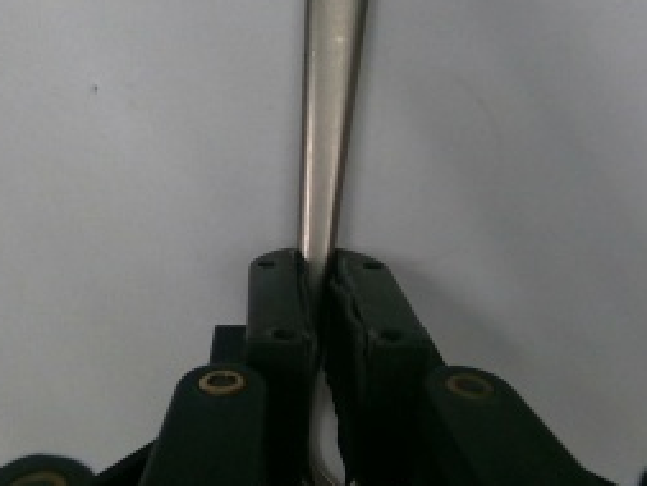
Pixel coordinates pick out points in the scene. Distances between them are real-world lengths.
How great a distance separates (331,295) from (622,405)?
6.5 cm

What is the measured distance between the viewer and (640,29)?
108 millimetres

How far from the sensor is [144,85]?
0.336 feet

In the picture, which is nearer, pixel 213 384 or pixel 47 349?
pixel 213 384

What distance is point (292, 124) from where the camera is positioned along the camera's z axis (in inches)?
4.07

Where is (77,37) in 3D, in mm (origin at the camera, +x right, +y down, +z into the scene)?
(-47, -39, 101)

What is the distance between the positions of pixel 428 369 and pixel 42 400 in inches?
3.06

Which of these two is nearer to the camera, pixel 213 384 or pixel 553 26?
pixel 213 384

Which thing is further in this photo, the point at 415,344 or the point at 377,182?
the point at 377,182

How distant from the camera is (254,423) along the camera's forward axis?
0.203 ft

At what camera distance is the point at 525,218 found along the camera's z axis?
109 millimetres

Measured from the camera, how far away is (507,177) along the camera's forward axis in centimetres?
10.8

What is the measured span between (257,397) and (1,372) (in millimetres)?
68

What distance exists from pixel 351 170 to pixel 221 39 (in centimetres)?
3.4

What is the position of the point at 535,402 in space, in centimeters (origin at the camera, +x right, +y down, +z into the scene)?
(4.0, 3.1, 11.1)

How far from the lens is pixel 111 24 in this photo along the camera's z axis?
4.00 inches

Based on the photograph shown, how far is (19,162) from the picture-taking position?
102 mm
